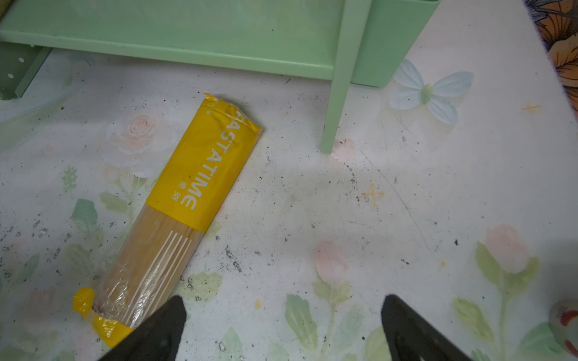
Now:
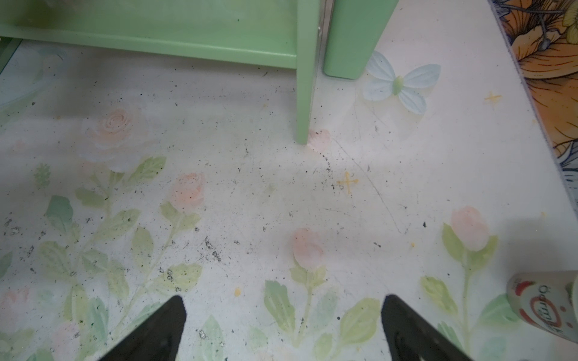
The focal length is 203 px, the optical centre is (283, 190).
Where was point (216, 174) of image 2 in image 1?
[237, 182]
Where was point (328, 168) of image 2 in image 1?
[352, 179]
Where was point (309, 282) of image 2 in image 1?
[332, 298]
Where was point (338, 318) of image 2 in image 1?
[362, 338]
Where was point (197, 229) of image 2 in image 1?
[218, 238]
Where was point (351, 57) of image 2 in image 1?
[379, 65]
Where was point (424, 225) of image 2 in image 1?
[455, 242]
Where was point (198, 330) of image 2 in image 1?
[217, 342]
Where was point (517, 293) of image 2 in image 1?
[563, 323]
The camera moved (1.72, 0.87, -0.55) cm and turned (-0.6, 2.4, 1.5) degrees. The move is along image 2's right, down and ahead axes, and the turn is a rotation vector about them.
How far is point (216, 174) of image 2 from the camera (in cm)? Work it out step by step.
Match in image 1: (237, 182)
Lens distortion: small
Without the rotation = (237, 182) rotated by (0.6, -2.4, -1.5) degrees = (228, 181)
Shift in x = 228 - 216 = 12 px
Pixels from centre = 228 - 283 = -55 px
Depth = (focal length × move right - pixels from centre × move ahead) / shift = (203 × 1.72 - (-55) × (-0.55)) / 12 = (349.16 - 30.25) / 12 = 318.91 / 12 = 26.6 cm
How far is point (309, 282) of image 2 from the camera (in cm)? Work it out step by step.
Match in image 1: (332, 298)
Lens distortion: small, but non-square pixels can throw off triangulation
Depth by eye ≈ 22.2 cm
